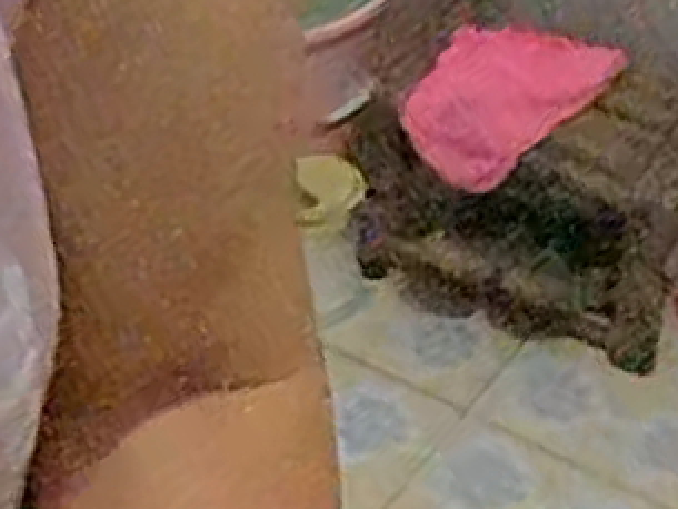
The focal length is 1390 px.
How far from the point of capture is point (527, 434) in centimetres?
150.4

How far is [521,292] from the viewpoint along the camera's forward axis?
1.542 m

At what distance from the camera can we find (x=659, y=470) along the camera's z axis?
1.477 metres

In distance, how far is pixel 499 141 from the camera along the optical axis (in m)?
1.495

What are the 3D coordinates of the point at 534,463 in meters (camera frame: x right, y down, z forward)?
(0.210, 0.225, 1.478)

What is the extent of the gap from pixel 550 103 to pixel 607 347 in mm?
276

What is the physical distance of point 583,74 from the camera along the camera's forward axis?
4.819 ft

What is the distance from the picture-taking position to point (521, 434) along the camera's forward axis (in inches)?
59.16

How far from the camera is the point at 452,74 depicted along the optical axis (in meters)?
1.501

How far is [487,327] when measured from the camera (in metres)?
1.557

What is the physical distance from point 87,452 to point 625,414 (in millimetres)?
1239

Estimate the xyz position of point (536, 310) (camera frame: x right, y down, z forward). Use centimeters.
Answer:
(22.0, 6.1, 153.7)

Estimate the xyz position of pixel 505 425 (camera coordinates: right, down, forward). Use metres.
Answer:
(0.182, 0.187, 1.506)

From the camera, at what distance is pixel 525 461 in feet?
4.841

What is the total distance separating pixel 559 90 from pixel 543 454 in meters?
0.392
